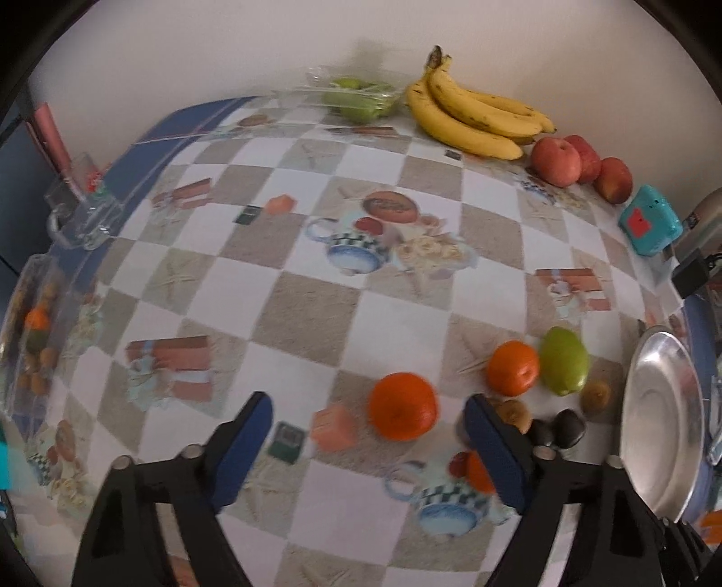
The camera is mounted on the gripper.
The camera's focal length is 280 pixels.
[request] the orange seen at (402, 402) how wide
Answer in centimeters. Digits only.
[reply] 3.9
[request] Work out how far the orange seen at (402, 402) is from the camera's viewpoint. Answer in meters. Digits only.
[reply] 0.140
